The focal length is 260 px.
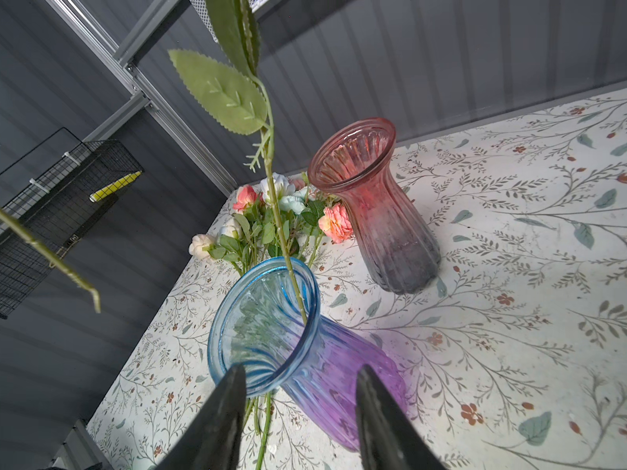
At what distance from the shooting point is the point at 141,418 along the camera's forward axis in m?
0.506

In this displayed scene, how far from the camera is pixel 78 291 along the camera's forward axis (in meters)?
0.620

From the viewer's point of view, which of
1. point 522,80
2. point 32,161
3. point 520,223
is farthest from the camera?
point 32,161

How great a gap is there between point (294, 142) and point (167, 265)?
523 mm

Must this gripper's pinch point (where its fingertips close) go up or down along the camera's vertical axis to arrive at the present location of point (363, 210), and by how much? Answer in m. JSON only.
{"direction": "up", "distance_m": 0.074}

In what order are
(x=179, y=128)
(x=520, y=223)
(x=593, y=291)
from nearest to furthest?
1. (x=593, y=291)
2. (x=520, y=223)
3. (x=179, y=128)

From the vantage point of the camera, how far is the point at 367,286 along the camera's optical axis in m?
0.428

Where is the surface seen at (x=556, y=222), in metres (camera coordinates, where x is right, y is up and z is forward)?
(0.303, 0.015, 0.345)

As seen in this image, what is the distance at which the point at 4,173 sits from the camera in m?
0.523

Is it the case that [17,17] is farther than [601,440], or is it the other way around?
[17,17]

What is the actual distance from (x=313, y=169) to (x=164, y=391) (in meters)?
0.518

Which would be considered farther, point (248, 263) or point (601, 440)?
point (248, 263)

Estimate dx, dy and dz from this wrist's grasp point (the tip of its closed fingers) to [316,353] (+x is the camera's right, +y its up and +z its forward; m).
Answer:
(0.008, -0.035, 0.106)

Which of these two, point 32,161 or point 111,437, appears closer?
point 111,437

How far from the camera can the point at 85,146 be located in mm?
618

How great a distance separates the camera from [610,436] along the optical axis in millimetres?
231

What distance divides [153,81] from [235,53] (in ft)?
2.613

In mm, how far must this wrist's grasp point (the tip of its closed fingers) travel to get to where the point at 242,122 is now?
134

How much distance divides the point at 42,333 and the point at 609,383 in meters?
0.929

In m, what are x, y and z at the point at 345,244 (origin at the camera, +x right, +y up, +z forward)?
(0.060, -0.016, 0.505)

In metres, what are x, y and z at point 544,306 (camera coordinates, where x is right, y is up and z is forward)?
(0.250, -0.073, 0.301)

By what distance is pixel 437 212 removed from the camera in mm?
444

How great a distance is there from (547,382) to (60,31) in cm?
109.6

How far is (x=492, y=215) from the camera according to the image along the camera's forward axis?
39.3 centimetres

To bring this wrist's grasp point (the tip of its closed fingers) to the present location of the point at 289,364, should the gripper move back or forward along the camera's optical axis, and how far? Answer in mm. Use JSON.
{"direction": "forward", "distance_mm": 63}

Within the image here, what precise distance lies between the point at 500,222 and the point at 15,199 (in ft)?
2.974

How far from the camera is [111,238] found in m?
0.678
